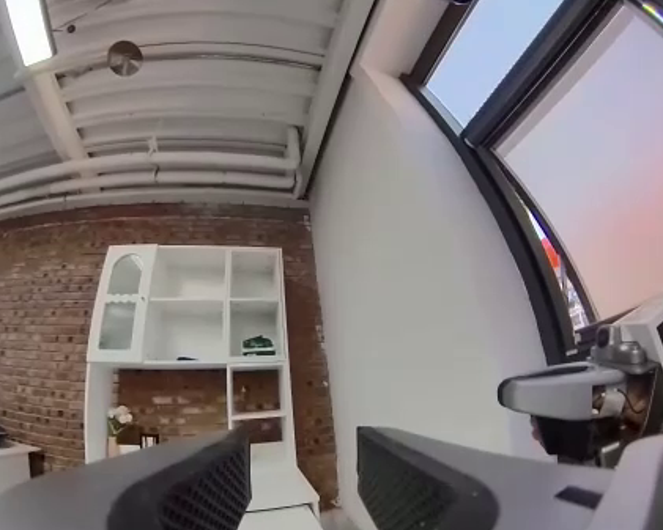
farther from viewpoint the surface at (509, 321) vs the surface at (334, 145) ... The surface at (334, 145)
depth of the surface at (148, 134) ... 1.53 m
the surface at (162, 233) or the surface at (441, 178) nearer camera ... The surface at (441, 178)
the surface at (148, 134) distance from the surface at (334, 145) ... 1.49 m
